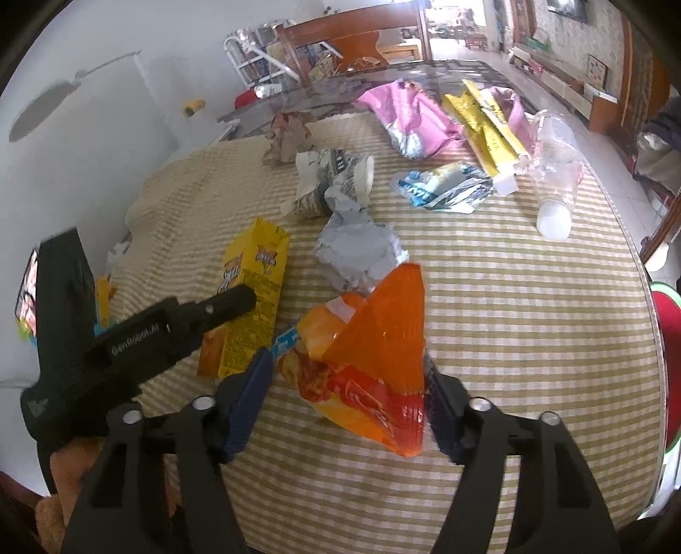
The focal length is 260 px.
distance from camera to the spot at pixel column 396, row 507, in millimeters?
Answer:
119 mm.
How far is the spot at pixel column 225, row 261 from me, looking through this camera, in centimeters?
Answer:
22.5 cm.
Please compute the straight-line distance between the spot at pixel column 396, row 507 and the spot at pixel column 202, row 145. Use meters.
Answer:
0.670 m.
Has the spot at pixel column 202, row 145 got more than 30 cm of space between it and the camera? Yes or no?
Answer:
Yes.
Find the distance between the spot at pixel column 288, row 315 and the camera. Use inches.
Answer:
8.4 in.
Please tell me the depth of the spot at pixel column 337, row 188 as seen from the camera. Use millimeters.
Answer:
214 mm.
